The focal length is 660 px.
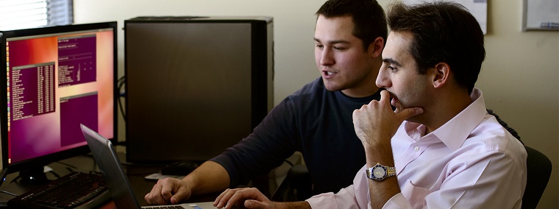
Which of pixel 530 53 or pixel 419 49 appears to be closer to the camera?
pixel 419 49

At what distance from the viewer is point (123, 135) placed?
264cm

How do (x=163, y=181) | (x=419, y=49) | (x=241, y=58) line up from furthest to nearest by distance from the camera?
(x=241, y=58)
(x=163, y=181)
(x=419, y=49)

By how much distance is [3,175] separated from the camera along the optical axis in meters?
1.73

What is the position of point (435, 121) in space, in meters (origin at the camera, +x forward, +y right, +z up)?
(1.55, 0.37, -0.04)

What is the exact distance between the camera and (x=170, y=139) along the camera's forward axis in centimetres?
223

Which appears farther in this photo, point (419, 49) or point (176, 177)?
point (176, 177)

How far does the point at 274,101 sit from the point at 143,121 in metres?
0.55

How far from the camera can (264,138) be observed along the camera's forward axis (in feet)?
6.72

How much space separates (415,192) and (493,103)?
95 centimetres

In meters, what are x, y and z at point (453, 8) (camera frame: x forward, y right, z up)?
(1.50, 0.40, 0.22)

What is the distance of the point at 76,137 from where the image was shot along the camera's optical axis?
6.69 feet

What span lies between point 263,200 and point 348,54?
59cm

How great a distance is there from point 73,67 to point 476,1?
135cm

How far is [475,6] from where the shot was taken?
2.28m

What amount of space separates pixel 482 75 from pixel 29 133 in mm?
1508

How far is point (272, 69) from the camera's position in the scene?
231 cm

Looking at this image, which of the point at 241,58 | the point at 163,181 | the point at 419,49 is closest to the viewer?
the point at 419,49

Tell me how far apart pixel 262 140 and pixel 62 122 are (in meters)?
0.60

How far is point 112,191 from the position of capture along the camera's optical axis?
149 centimetres

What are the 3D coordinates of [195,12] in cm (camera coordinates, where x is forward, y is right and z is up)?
(252, -32, 35)

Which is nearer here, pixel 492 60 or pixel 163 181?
pixel 163 181

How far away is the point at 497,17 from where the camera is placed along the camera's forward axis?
2.29m
